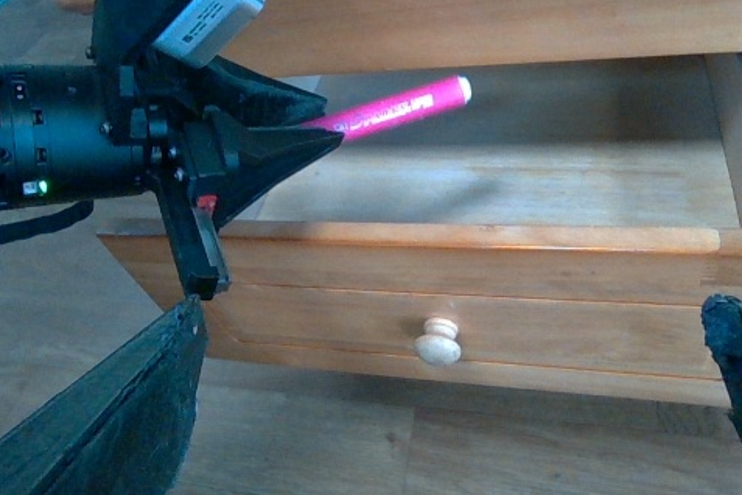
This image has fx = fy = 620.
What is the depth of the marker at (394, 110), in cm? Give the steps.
True span ≈ 7.5 cm
Opposite edges: (334, 130), (471, 87)
Span in pixels = sqrt((471 - 334)^2 + (130 - 87)^2) = 144 px
Distance = focal length * true span / span in pixels = 620 * 7.5 / 144 = 32.3 cm
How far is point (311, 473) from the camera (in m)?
0.632
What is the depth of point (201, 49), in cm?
23.5
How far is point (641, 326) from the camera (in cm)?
29.2
